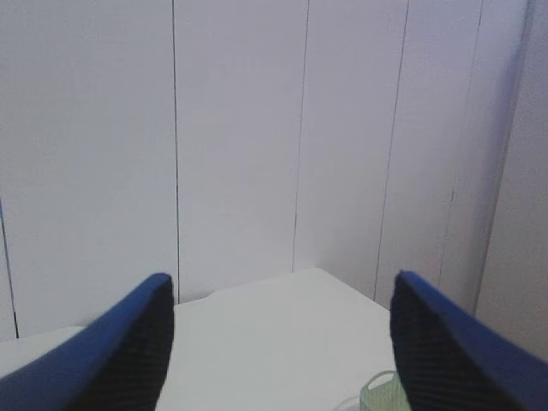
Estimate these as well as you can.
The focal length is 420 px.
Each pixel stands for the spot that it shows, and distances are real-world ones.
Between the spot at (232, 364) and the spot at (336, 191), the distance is 2 ft.
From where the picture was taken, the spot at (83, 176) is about 3 ft away.
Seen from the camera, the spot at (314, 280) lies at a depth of 5 ft.
